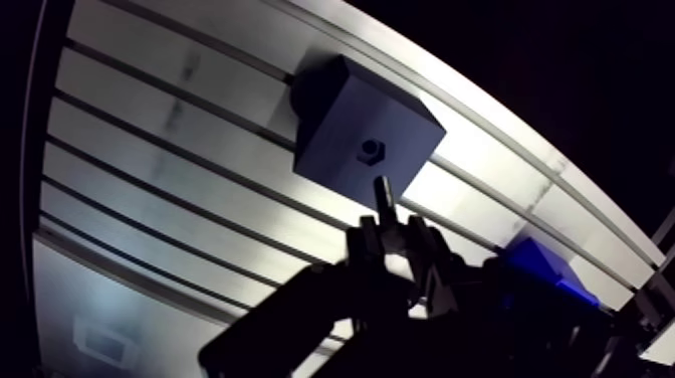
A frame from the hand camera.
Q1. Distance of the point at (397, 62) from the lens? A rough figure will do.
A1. About 11 in.

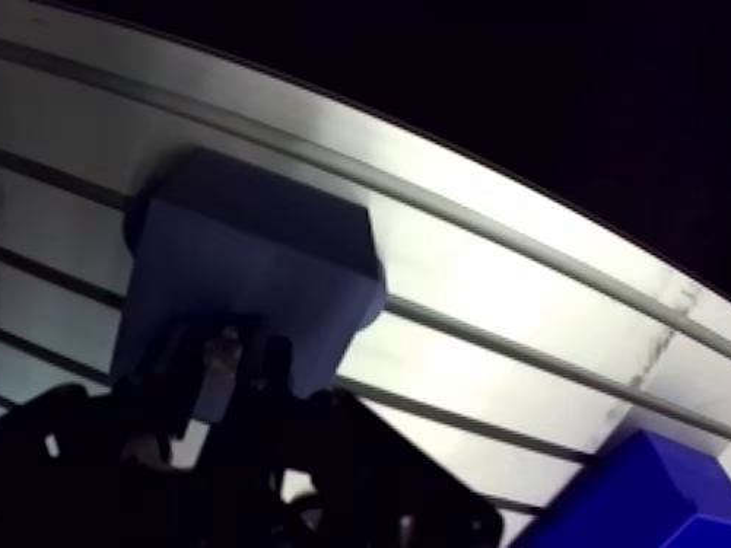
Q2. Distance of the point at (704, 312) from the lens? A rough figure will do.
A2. About 10 in.

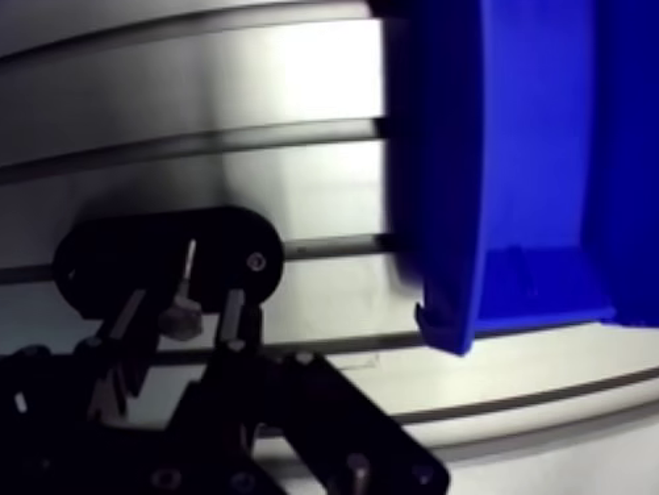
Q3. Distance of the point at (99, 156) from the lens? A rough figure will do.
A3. About 8 in.

